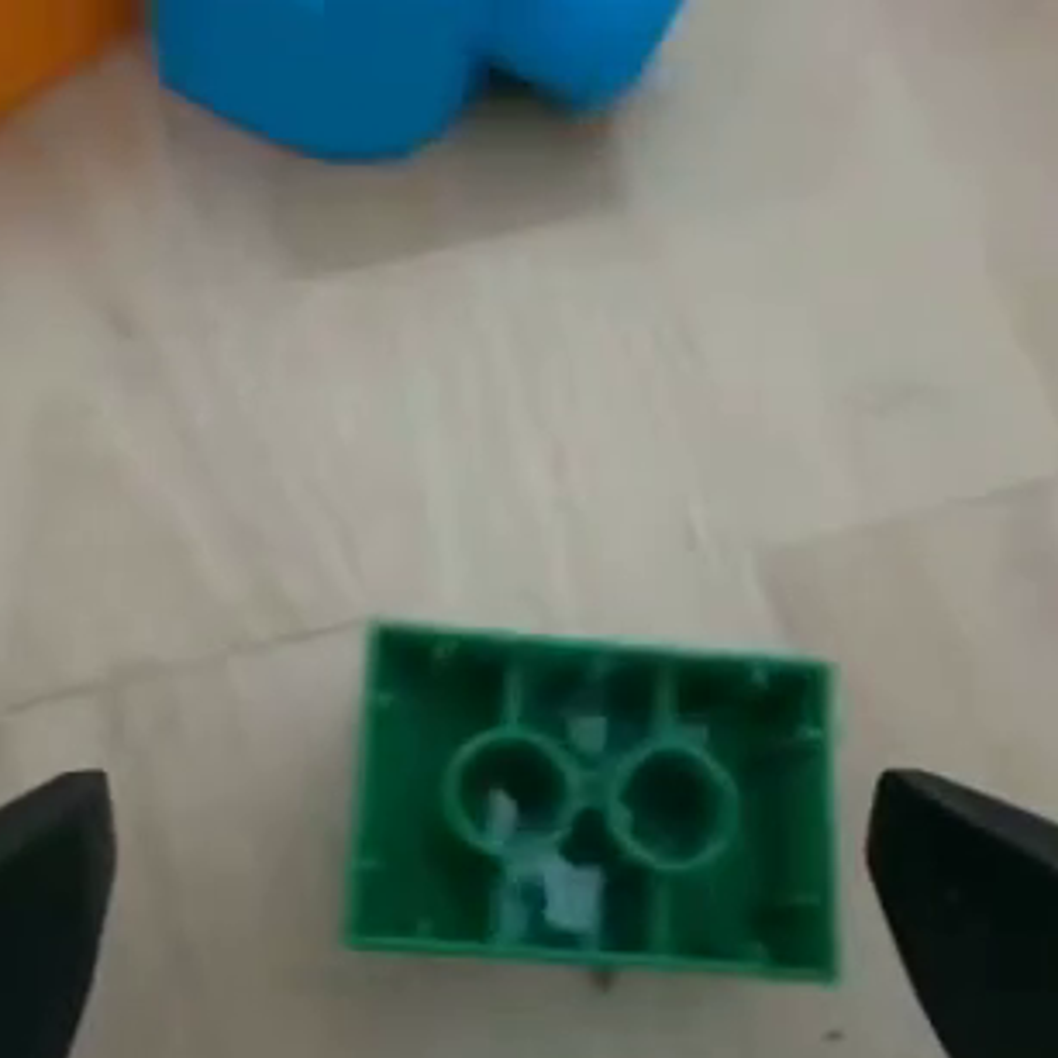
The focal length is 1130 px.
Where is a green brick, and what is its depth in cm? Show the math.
Pixel: (597, 811)
Edge pixels: (359, 784), (833, 822)
Apparent size = sqrt((833 - 359)^2 + (822 - 784)^2) = 476 px
True size ≈ 4.7 cm
Distance = focal length * true size / apparent size = 1130 * 4.7 / 476 = 11.2 cm
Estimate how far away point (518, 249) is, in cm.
15.1
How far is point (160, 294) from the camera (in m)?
0.15
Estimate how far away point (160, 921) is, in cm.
12.6
